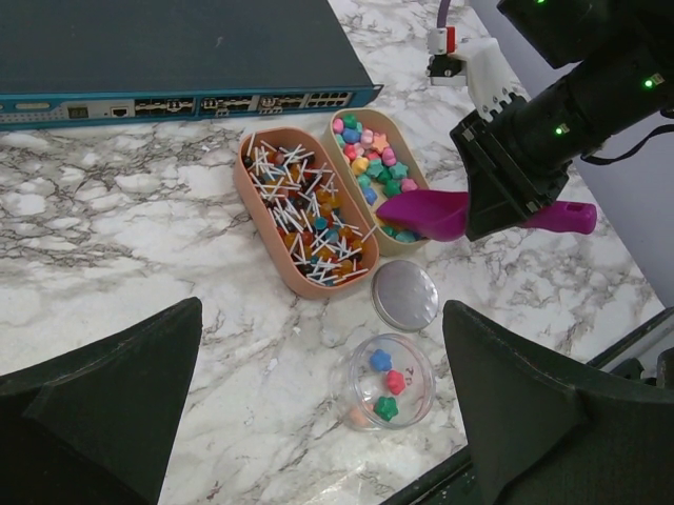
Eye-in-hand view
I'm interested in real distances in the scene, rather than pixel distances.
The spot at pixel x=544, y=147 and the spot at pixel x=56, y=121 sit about 44 centimeters from each other.
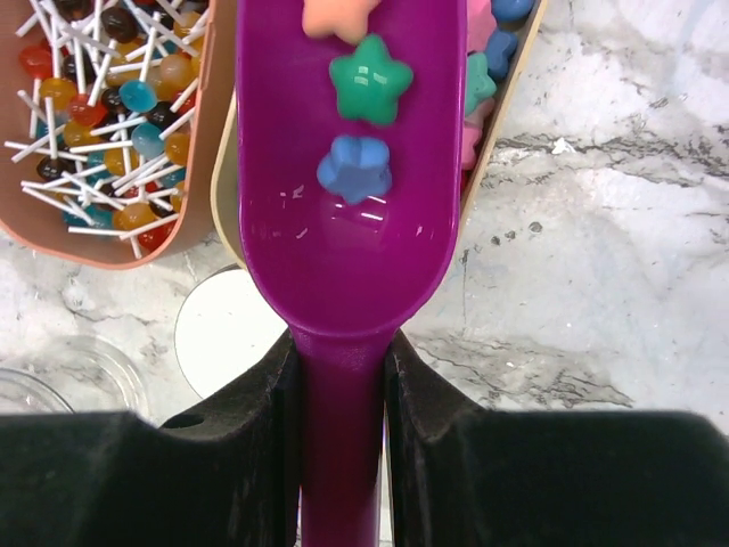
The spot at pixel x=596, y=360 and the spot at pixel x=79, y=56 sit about 28 centimeters from each other.
